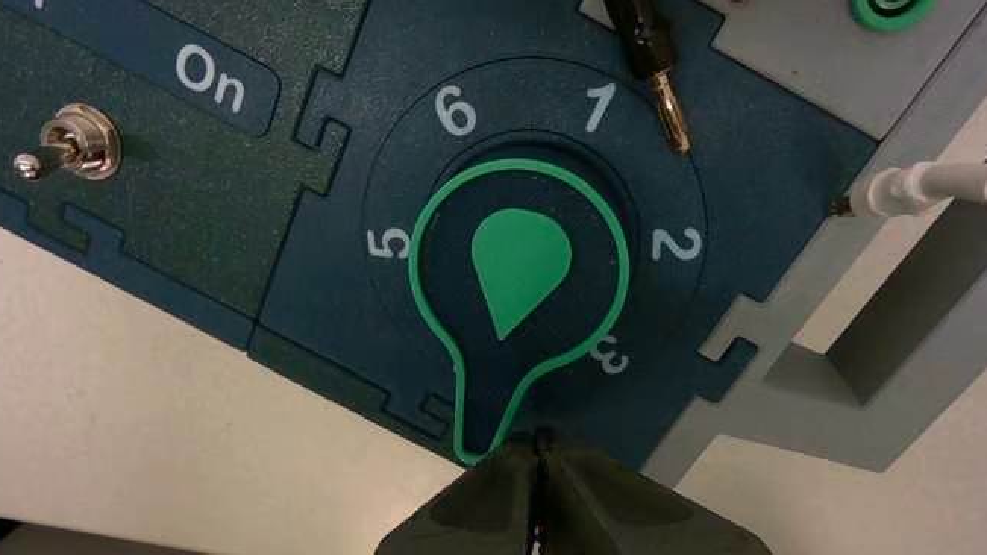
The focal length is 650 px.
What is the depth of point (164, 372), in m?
0.28
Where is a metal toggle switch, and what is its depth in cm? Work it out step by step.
Pixel: (68, 144)
Endpoints: (66, 105), (66, 170)
Apparent span = 170 - 105 = 65 px
Actual span: about 1.5 cm
Distance from the camera = focal length * actual span / apparent span = 650 * 1.5 / 65 = 15.0 cm
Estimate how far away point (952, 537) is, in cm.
25.0
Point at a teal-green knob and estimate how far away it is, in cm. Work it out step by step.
Pixel: (520, 285)
Endpoints: (428, 325), (629, 271)
Apparent span = sqrt((629 - 428)^2 + (325 - 271)^2) = 208 px
Actual span: about 4.0 cm
Distance from the camera = focal length * actual span / apparent span = 650 * 4.0 / 208 = 12.5 cm
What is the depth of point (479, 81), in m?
0.13
